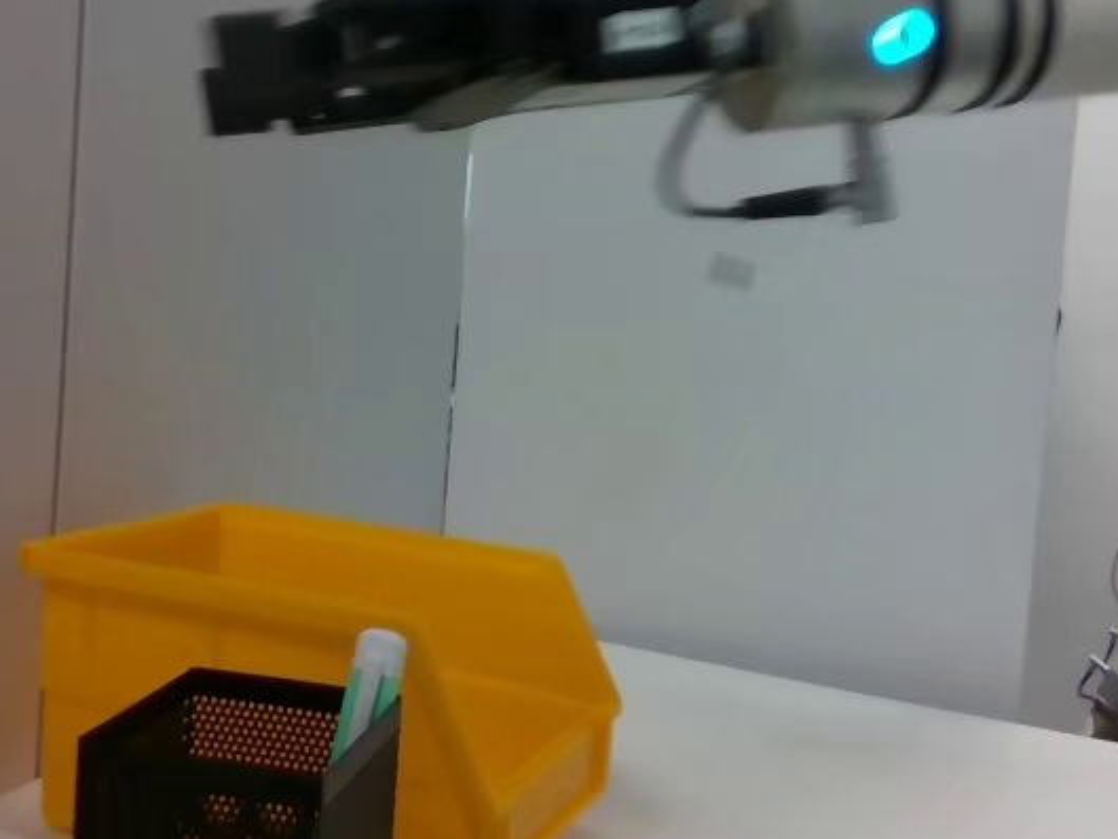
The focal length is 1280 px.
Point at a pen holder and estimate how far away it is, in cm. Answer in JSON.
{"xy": [216, 770], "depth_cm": 34.1}
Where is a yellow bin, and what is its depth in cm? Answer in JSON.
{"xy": [229, 586], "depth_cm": 48.6}
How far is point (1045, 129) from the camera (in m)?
0.805
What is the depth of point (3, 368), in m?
0.554
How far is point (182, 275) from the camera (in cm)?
65.6
